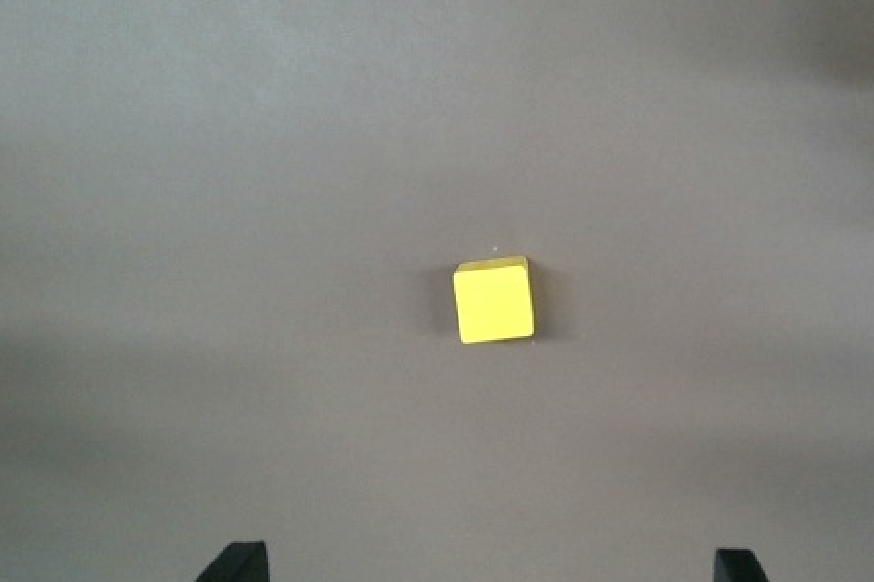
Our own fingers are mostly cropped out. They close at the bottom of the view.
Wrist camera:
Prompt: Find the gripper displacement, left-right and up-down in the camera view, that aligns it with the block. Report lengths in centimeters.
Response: left: 2.4 centimetres, up: 1.1 centimetres

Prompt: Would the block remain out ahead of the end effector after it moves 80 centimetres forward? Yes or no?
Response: no

